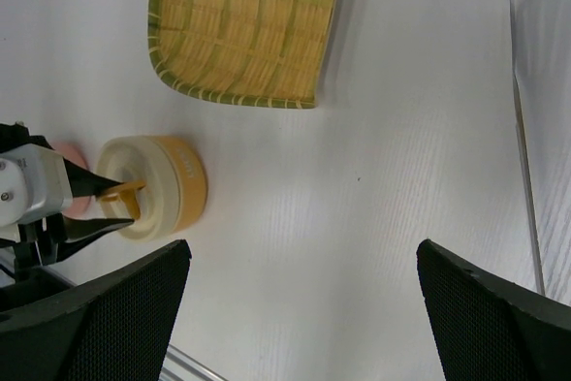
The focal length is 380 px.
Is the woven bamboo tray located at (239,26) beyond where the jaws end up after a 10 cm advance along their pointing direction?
yes
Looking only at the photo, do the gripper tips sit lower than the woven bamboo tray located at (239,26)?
Yes.
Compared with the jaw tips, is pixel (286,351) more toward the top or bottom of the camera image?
Pixel (286,351) is closer to the bottom edge than the jaw tips.
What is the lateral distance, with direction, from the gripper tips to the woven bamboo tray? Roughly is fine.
About 6 cm left.
